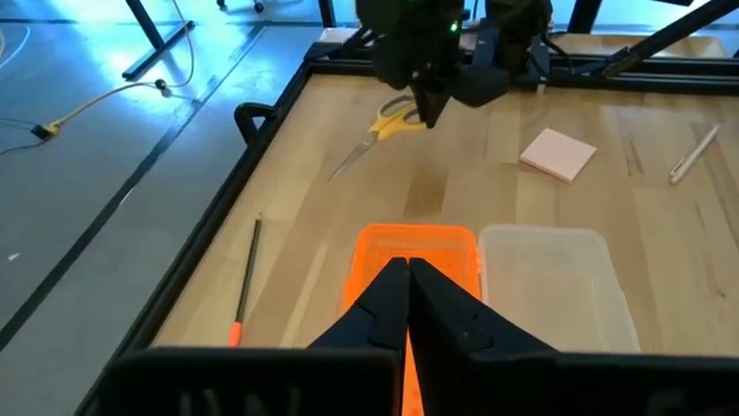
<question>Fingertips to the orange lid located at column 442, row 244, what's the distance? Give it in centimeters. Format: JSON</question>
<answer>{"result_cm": 34.3}</answer>
